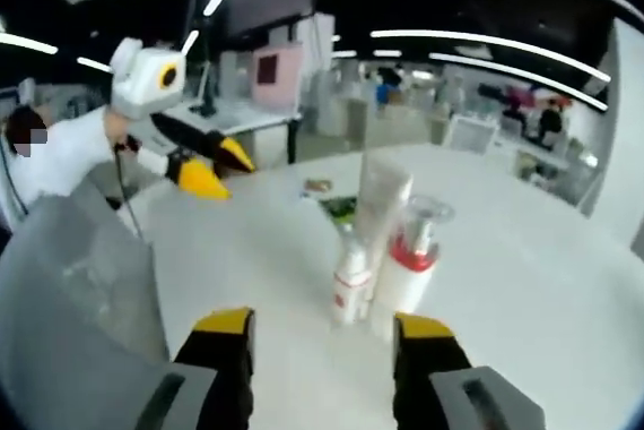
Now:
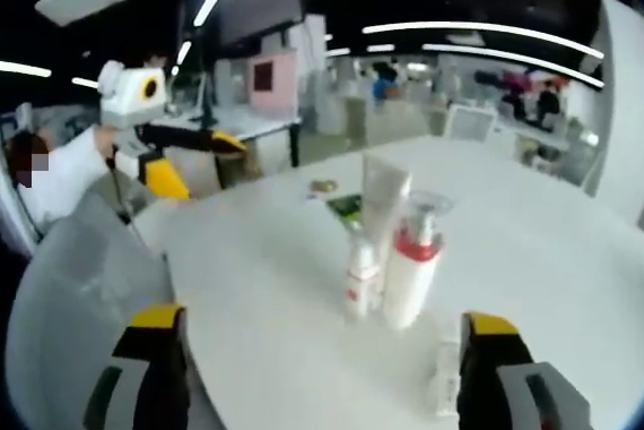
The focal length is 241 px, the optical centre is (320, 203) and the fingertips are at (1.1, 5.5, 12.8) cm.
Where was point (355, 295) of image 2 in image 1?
[342, 301]
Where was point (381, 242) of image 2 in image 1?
[374, 247]
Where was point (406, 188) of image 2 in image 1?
[405, 192]
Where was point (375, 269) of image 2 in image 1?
[366, 276]
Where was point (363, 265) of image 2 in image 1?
[353, 270]
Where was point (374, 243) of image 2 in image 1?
[367, 248]
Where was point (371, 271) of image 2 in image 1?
[361, 276]
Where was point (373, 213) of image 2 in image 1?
[368, 216]
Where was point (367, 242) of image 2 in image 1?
[360, 246]
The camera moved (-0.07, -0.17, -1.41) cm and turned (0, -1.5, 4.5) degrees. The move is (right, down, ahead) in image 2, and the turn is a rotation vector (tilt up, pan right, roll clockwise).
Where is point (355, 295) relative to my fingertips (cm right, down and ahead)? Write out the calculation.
In image 1: (342, 301)
Lens distortion: small
Without the rotation = (342, 301) rotated by (0, 1.5, -4.5) degrees = (356, 299)
Disparity in y = 299 - 295 = 4 px, too small to triangulate
Estimated depth: about 24.0 cm
Right of the camera: about 3.7 cm
Down from the camera: about 9.8 cm
Offset = (right, down, depth) - fingertips = (3.7, 9.8, 24.0) - (1.1, 5.5, 12.8) = (2.6, 4.3, 11.2) cm
Between the fingers? no
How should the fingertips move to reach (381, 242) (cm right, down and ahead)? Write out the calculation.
In image 1: (374, 247)
Lens distortion: small
Without the rotation = (374, 247) rotated by (0, 1.5, -4.5) degrees = (384, 243)
Disparity in x = 384 - 381 = 3 px, too small to triangulate
Estimated depth: about 22.9 cm
Right of the camera: about 6.0 cm
Down from the camera: about 3.8 cm
Offset = (right, down, depth) - fingertips = (6.0, 3.8, 22.9) - (1.1, 5.5, 12.8) = (4.9, -1.7, 10.1) cm
Between the fingers? no
